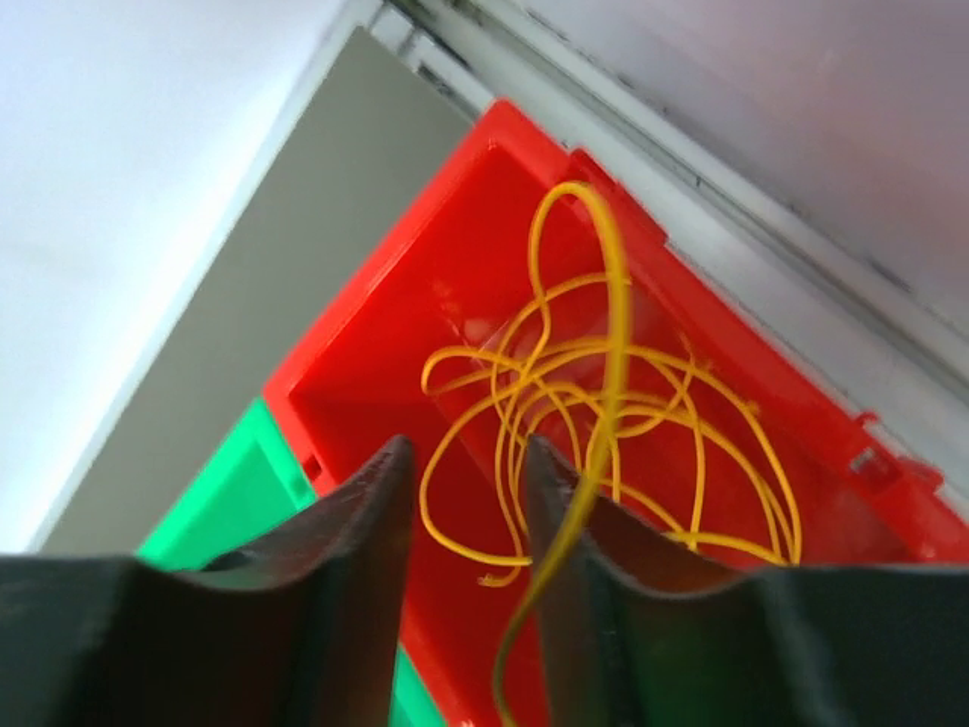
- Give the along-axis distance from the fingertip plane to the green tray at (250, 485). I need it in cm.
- 2.4 cm
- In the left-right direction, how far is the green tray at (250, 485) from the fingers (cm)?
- 8.0 cm to the left
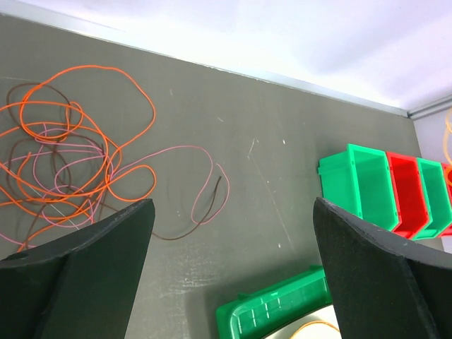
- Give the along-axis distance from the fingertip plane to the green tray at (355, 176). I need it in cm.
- 21.8 cm
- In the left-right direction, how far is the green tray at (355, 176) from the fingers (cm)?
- 21.4 cm to the right
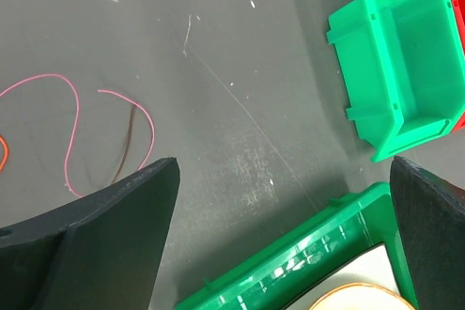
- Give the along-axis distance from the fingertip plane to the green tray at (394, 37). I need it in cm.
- 29.8 cm
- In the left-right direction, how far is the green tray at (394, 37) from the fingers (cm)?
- 14.1 cm to the right
